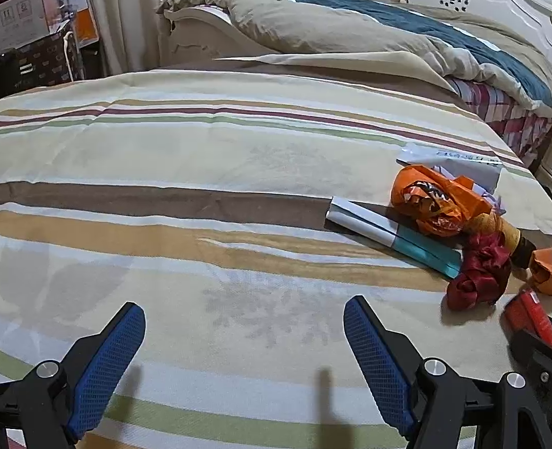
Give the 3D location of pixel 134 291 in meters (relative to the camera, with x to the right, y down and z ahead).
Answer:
(-0.071, 0.034, 0.145)

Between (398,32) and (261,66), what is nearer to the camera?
(261,66)

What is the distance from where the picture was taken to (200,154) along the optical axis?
0.766 ft

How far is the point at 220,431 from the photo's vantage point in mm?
105

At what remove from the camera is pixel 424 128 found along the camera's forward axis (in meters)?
0.309

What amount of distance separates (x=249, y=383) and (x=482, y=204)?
164mm

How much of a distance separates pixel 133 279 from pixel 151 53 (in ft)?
6.400

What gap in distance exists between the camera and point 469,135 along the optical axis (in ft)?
1.044

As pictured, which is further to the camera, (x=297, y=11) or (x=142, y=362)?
(x=297, y=11)

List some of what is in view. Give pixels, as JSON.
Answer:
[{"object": "red bottle", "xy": [528, 320]}]

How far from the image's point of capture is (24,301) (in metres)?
0.128

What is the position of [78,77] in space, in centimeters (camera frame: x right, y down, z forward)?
(-75.7, -58.6, 95.2)

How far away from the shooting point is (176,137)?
0.817ft

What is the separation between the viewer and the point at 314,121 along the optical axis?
0.946 ft

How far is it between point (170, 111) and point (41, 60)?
2.791ft

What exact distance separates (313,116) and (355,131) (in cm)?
4.5

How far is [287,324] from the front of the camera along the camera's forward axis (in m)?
0.144

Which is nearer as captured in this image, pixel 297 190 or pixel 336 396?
pixel 336 396
